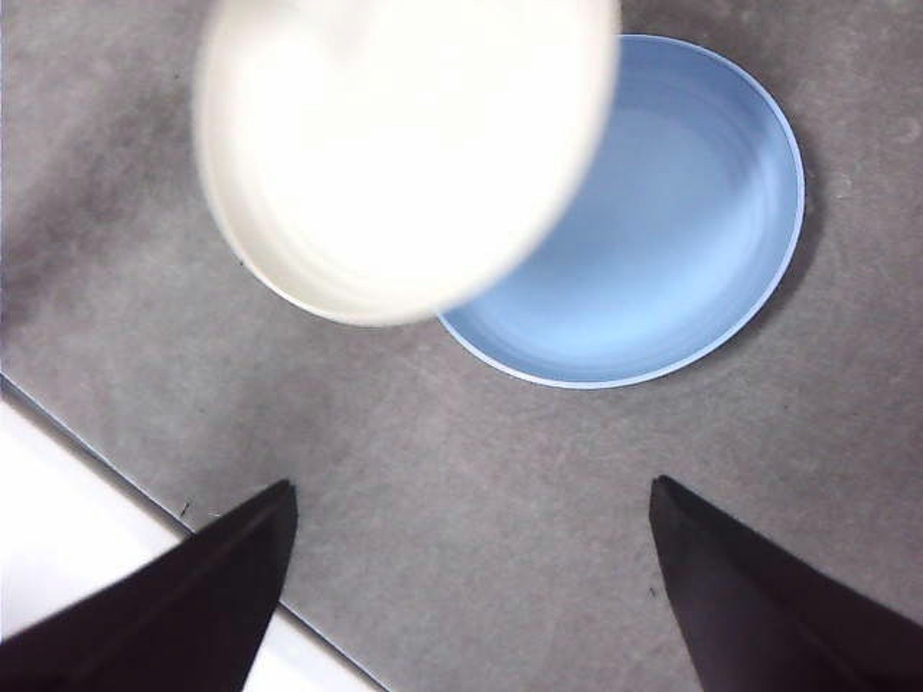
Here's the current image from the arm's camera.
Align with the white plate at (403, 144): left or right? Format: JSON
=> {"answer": "left"}
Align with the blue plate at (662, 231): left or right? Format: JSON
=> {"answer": "right"}
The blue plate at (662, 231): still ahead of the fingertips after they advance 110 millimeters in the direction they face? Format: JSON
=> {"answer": true}
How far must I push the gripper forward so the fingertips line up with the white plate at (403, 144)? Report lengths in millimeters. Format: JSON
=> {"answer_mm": 193}
